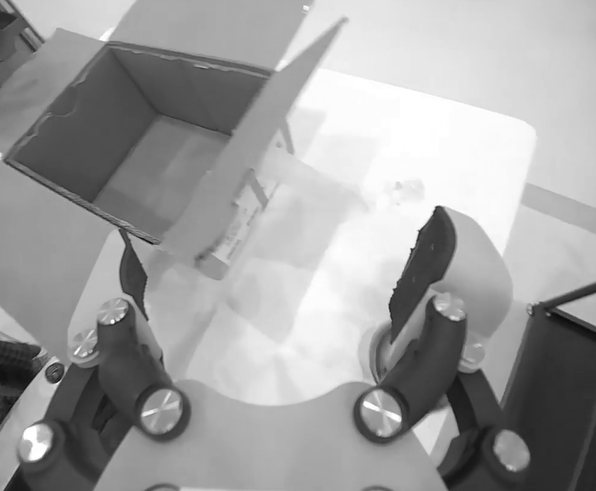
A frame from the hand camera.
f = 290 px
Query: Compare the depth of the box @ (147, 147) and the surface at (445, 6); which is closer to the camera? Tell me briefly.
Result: the box @ (147, 147)
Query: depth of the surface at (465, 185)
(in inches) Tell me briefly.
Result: Close to 16.2in.
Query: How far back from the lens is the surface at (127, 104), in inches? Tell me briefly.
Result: Around 18.2in.
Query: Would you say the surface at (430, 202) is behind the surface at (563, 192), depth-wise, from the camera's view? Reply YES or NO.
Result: NO.
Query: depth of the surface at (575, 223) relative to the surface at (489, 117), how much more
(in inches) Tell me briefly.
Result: The surface at (575, 223) sits 23.1in further back.
